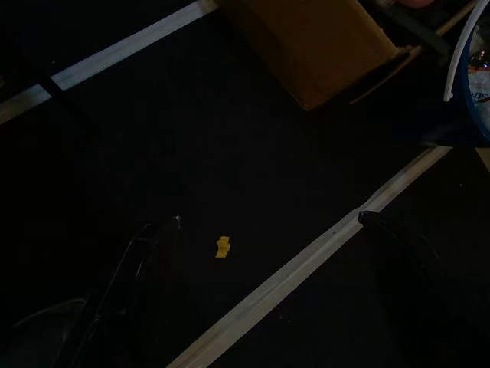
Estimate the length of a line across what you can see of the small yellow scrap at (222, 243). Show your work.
Physical size ≈ 3.9 cm
Opposite edges: (221, 258), (224, 236)
Size in pixels = √((224 - 221)² + (258 - 236)²) = 22 px
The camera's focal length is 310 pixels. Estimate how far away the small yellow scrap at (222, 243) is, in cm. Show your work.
Depth = focal length × physical size / size in pixels = 310 × 3.9 / 22 = 55.0 cm
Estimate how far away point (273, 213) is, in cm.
58.4
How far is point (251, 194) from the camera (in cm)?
57.7
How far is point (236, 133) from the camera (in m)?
0.584
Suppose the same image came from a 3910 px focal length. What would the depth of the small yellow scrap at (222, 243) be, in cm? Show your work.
Depth = focal length × physical size / size in pixels = 3910 × 3.9 / 22 = 693.1 cm
